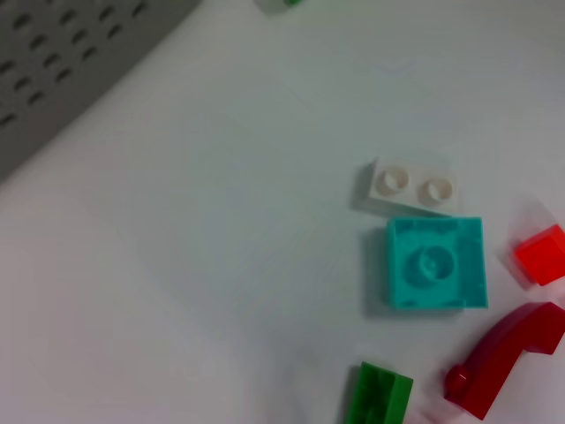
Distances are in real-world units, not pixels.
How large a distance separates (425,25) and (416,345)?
124mm

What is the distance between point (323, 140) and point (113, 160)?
0.078 meters

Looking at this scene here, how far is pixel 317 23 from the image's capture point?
0.212 m

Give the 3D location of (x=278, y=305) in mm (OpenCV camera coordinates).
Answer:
(1, 32, 192)

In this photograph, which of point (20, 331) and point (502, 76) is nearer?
point (20, 331)

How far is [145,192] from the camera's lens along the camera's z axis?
19.6cm

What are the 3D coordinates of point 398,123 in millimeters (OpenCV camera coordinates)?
(47, -35, 207)

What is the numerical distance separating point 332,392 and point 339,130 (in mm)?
96

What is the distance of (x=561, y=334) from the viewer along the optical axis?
0.604ft

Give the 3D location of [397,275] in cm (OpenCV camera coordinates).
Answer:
(4.2, 2.1, 18.7)

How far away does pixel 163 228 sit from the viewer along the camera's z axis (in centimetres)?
19.4

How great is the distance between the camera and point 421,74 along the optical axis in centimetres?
21.1

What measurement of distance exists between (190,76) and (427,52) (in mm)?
93

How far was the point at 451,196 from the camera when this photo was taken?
19.1 cm

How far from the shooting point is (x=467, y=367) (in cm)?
18.8

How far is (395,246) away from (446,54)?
82 millimetres

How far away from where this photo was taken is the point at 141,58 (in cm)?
19.2

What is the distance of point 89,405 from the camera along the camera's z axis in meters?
0.183

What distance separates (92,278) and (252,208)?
0.201 feet
